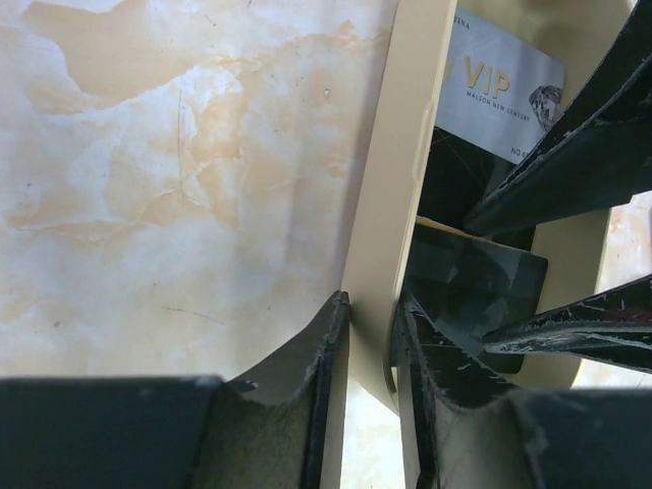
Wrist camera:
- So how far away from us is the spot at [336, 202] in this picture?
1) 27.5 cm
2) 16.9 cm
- 2
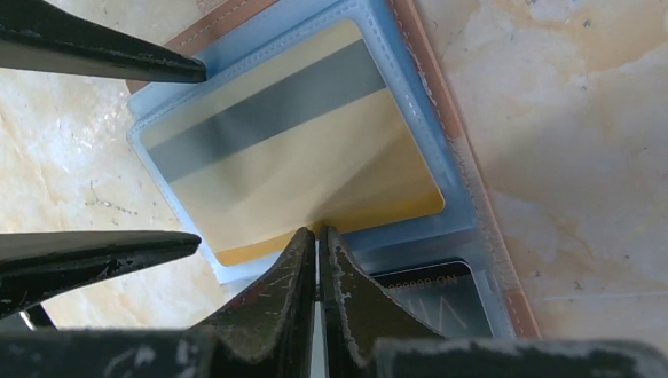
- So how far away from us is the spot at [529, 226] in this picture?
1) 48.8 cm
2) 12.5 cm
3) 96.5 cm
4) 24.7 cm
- 2
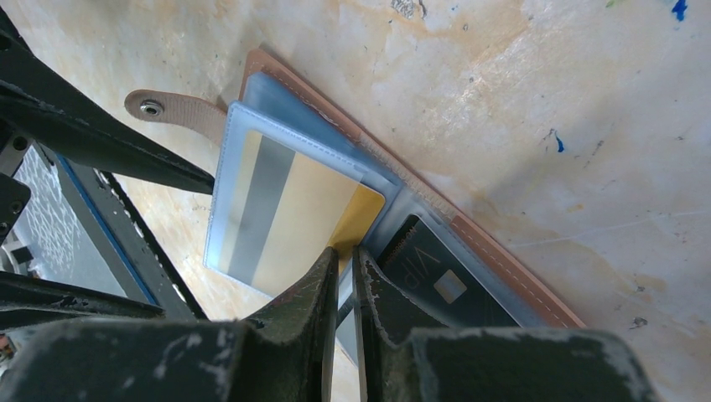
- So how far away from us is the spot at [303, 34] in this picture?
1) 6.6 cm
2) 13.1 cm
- 2
